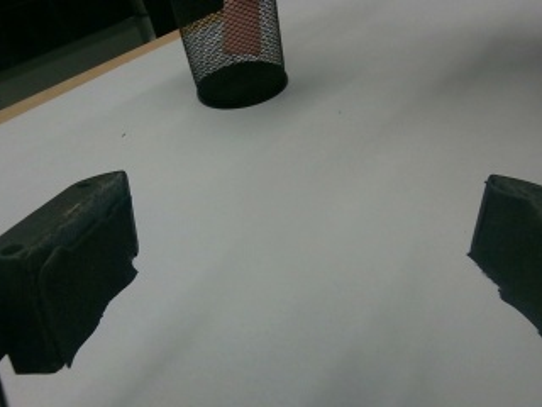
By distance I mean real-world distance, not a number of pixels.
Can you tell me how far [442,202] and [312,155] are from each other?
0.087 meters

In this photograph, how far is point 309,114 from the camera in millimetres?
284

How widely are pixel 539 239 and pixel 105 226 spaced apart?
90mm

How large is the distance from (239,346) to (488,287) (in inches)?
4.27

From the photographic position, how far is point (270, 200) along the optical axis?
0.713 ft

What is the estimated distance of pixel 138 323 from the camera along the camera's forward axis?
0.169 meters

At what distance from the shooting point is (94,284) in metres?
0.078

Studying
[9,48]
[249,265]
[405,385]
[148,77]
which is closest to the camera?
[405,385]

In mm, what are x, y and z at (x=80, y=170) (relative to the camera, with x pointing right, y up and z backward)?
(-142, 25, -274)

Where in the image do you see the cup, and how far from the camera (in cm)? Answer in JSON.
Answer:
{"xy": [241, 51], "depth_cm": 29.0}

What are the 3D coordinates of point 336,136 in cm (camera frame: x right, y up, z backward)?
(4.6, 4.7, -25.6)

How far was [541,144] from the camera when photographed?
0.218m

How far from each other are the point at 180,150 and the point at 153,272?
0.113 metres

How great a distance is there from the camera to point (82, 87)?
0.401 metres

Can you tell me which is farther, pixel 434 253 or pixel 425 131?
pixel 425 131

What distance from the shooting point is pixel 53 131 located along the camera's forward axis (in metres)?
0.331

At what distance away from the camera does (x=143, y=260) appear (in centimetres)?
19.7

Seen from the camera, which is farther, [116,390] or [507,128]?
[507,128]
